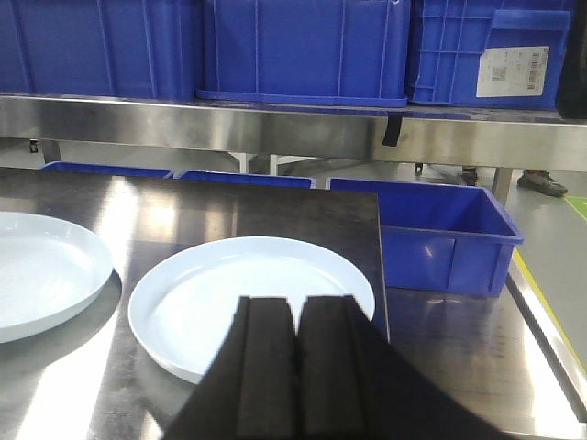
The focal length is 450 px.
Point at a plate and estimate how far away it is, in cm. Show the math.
Pixel: (182, 307)
Edge pixels: (136, 336), (344, 259)
Apparent size = √((344 − 136)² + (336 − 259)²) = 222 px
Physical size ≈ 18.3 cm
Depth = focal length × physical size / apparent size = 450 × 18.3 / 222 = 37.1 cm
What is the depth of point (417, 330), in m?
1.008
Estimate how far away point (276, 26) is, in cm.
72.1
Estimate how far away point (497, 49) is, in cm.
69.7
